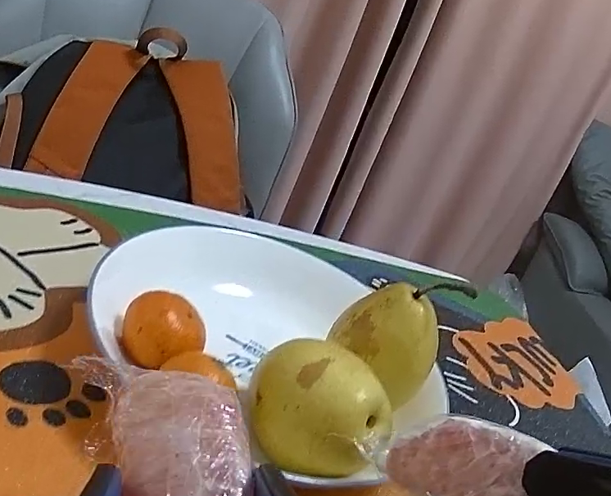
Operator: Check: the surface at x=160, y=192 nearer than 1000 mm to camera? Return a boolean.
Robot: true
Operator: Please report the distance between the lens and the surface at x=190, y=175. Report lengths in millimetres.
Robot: 707 mm
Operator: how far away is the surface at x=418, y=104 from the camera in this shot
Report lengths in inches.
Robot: 66.8 in
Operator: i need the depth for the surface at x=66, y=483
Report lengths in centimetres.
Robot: 23.0 cm
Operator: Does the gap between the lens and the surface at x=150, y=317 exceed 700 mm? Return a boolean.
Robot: false
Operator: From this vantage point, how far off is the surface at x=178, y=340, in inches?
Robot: 11.3 in
